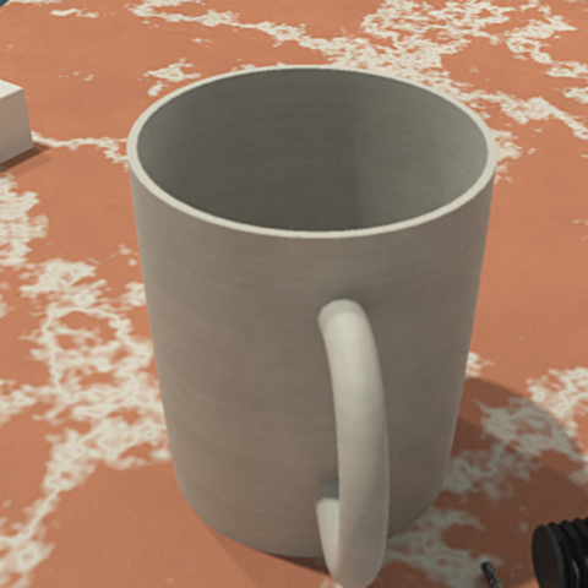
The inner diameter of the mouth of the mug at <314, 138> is 8.2 centimetres.
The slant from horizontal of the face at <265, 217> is 88 deg.
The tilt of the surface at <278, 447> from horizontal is 88 deg.
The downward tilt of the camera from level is 36 deg.
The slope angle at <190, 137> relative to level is 90 deg.
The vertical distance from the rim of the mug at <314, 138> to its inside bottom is 9.5 centimetres.
